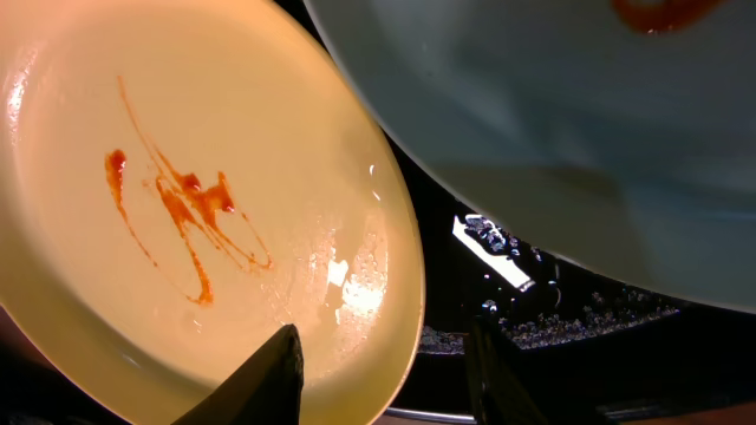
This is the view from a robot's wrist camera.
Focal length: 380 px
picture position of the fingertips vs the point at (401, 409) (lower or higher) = Higher.
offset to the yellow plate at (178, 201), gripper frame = Left by 72 mm, up by 17 mm, forward by 56 mm.
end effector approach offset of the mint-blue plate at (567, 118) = 23 mm.
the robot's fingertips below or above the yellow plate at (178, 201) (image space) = Below.
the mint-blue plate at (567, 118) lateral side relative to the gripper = Right.
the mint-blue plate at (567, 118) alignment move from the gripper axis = Right by 47 mm, up by 53 mm.
